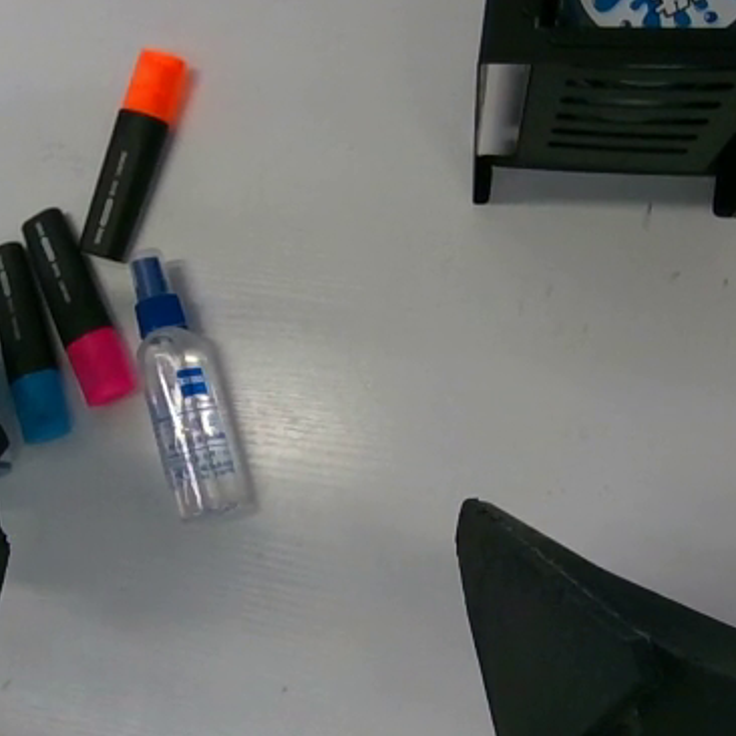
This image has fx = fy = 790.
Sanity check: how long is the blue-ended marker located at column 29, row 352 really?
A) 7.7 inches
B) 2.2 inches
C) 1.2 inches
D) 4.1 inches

D) 4.1 inches

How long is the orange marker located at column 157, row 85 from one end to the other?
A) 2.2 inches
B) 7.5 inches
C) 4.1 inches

C) 4.1 inches

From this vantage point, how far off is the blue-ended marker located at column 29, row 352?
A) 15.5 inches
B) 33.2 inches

A) 15.5 inches

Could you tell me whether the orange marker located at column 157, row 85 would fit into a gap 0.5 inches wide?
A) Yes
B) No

B) No

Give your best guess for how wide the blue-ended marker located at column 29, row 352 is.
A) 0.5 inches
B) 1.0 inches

B) 1.0 inches

